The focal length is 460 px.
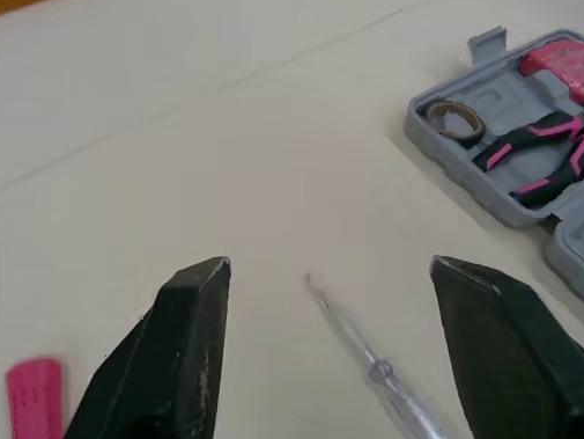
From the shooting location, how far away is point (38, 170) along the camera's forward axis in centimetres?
29.4

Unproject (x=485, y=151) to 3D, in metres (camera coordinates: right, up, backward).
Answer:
(0.129, 0.045, -0.302)

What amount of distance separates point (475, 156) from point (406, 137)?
50 mm

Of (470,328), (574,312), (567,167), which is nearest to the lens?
(470,328)

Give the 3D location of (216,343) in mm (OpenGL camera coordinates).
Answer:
(-14, -23, -84)

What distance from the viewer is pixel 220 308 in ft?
0.29

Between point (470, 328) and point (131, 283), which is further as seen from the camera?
point (131, 283)

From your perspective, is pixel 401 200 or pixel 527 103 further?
pixel 527 103

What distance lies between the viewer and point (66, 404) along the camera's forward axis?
20.9cm

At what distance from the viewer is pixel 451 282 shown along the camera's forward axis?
92 mm

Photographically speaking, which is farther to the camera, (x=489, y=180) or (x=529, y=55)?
(x=529, y=55)

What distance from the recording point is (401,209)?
0.29 meters

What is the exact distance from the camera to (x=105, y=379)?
0.07 metres

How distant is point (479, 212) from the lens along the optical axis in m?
0.29

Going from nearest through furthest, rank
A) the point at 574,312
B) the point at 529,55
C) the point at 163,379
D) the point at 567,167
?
1. the point at 163,379
2. the point at 574,312
3. the point at 567,167
4. the point at 529,55

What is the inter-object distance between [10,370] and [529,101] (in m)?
0.37

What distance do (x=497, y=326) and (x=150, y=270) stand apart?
217 millimetres

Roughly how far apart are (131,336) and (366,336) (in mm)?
188

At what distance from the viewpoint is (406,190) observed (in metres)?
0.29

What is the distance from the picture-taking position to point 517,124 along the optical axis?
12.64 inches

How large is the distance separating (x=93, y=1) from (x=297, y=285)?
0.33m

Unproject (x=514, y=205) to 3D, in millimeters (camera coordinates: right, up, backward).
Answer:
(135, 8, -275)

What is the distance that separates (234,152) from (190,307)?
0.25 meters
